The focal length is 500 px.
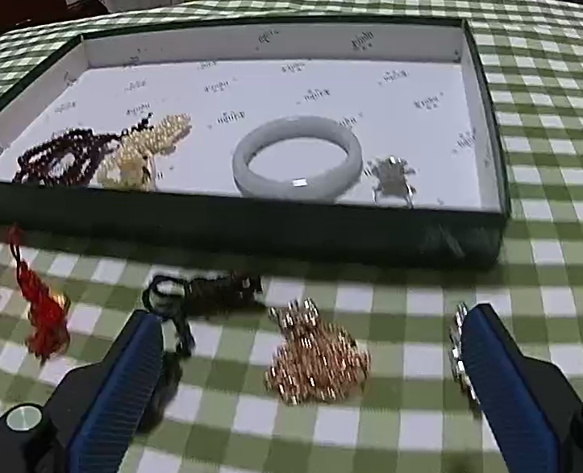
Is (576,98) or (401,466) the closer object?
(401,466)

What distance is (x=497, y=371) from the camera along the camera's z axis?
0.302 feet

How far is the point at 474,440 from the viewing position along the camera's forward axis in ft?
0.494

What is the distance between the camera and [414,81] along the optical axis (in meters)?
0.324

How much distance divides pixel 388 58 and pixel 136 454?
1.023ft

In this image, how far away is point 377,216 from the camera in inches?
7.45

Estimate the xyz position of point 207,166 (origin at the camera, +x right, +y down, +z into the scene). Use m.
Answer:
(-0.048, -0.040, 0.277)

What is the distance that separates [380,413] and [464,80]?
240 mm

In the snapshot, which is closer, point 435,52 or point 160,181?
point 160,181

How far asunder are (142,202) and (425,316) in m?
0.130

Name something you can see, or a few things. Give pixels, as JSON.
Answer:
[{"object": "pale bangle", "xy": [297, 159]}]

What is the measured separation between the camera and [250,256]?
0.736ft

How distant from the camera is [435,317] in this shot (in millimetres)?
190

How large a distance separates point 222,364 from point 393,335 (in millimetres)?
66

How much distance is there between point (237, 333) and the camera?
19.6cm

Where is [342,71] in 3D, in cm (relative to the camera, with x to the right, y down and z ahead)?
(3.7, -12.0, 34.3)

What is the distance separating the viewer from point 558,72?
1.063 feet

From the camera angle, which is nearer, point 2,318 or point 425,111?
point 2,318
